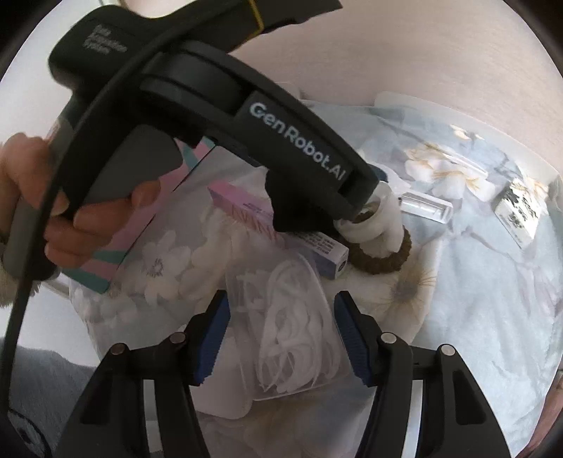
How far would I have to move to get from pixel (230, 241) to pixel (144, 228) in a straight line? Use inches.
4.9
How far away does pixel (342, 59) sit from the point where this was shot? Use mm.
183
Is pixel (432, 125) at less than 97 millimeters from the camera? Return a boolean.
false
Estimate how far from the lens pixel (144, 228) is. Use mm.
216
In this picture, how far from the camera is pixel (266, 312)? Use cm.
13.1
